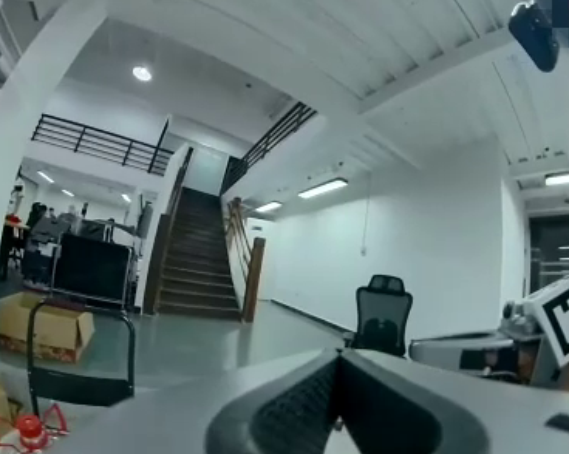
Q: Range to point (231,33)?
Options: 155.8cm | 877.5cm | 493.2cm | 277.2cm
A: 155.8cm
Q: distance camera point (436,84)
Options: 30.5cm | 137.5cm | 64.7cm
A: 137.5cm
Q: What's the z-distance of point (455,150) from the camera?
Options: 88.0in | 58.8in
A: 88.0in
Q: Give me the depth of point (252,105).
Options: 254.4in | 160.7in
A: 254.4in
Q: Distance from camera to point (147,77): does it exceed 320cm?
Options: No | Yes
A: Yes
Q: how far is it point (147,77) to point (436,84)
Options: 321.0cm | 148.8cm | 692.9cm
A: 692.9cm
